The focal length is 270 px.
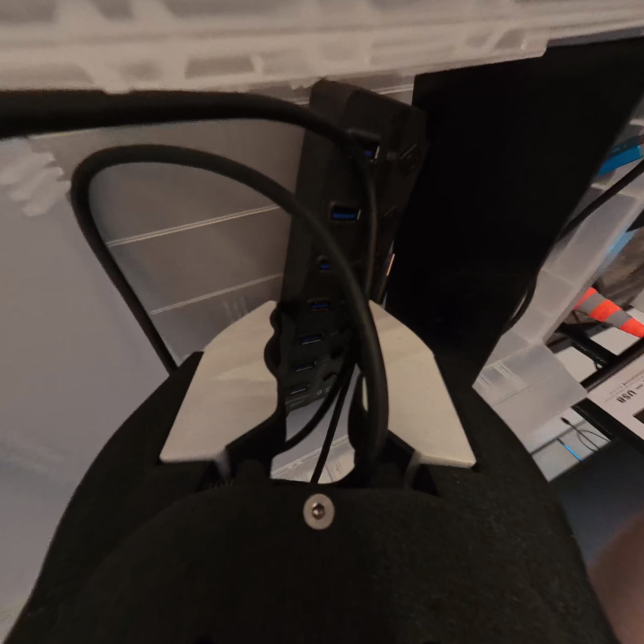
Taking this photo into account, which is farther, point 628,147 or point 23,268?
point 628,147

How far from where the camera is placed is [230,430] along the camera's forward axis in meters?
0.067

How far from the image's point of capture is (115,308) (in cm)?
11.9

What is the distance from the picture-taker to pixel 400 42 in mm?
88

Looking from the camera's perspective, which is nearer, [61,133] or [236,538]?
[236,538]

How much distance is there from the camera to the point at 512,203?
9.4 cm

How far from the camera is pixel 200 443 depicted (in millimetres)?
64

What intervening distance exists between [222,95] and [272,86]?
21 mm

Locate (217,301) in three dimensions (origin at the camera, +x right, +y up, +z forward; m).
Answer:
(-0.053, 0.011, 0.138)

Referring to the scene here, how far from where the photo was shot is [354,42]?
0.085 meters

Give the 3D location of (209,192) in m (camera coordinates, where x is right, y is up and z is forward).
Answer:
(-0.044, 0.051, 0.105)

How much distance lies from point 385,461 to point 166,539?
0.049 m

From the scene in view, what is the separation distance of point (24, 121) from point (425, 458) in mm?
130

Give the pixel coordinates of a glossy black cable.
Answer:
(216,164)

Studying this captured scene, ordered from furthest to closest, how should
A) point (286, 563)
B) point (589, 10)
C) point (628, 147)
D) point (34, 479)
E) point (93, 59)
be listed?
point (34, 479)
point (628, 147)
point (589, 10)
point (93, 59)
point (286, 563)

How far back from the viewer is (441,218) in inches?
4.68

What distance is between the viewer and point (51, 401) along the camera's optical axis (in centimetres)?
13.5

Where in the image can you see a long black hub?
[350,240]

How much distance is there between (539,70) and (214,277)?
0.135 meters
